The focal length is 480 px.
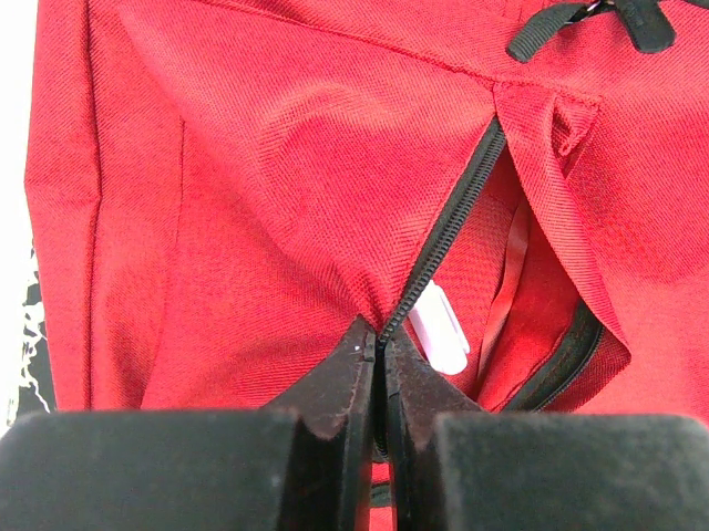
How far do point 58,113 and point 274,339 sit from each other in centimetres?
14.9

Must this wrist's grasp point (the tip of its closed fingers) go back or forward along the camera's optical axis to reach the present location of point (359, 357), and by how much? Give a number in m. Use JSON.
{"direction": "back", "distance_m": 0.043}

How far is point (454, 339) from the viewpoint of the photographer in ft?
0.772

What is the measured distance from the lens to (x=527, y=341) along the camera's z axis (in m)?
0.230

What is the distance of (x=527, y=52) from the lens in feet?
0.561

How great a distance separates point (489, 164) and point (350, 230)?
0.048 meters

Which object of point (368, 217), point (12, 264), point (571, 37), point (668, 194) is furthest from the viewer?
point (12, 264)

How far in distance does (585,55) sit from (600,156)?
40 millimetres

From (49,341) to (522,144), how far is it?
0.843 feet

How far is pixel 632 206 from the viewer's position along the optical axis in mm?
202

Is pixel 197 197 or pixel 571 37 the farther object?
pixel 197 197

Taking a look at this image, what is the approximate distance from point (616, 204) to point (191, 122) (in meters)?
0.176

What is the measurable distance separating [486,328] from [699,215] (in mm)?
111

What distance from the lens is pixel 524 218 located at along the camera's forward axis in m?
0.233

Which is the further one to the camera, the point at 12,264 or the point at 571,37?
the point at 12,264

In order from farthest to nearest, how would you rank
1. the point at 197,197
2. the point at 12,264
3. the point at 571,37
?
the point at 12,264 > the point at 197,197 > the point at 571,37

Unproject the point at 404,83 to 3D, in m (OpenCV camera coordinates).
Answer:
(0.017, -0.062, 0.161)

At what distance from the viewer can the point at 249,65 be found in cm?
16.5

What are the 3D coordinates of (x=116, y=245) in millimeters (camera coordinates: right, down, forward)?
(-124, -11, 259)

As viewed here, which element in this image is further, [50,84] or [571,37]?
[50,84]

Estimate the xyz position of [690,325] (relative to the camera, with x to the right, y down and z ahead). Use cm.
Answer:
(17.2, 3.1, 23.1)

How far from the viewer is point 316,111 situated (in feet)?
0.513

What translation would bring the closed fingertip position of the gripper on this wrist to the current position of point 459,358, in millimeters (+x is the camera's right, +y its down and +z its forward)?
(45, 28, 87)

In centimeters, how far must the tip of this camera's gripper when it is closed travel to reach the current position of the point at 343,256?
2.8

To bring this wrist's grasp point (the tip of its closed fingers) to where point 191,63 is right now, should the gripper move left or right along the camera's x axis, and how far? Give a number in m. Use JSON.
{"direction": "left", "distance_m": 0.063}

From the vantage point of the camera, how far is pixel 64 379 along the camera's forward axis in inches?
10.57

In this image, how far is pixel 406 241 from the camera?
13.3cm
